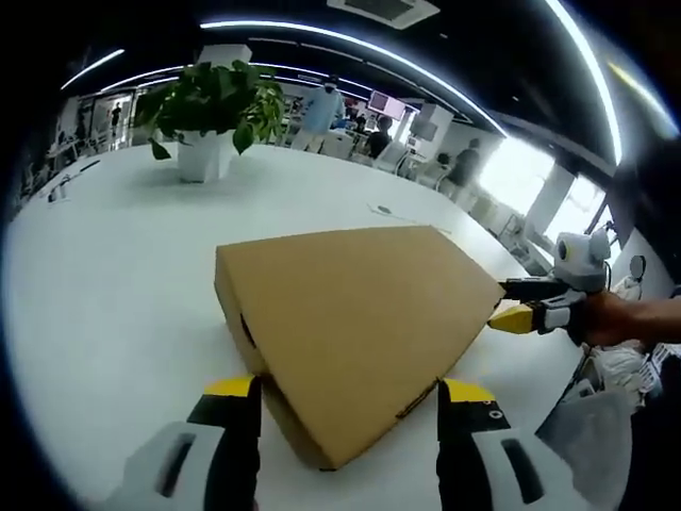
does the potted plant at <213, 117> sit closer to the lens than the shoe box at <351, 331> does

nope

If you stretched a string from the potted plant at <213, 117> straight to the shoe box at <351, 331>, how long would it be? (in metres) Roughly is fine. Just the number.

0.45

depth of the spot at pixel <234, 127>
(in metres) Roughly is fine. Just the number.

0.34

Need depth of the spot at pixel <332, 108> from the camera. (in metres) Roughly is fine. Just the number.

2.01

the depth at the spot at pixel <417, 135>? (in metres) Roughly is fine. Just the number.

2.89

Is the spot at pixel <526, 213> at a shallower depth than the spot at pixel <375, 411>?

nope

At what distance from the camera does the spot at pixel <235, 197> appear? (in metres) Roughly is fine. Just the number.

0.39

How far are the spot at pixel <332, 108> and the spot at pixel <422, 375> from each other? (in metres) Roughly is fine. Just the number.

2.72

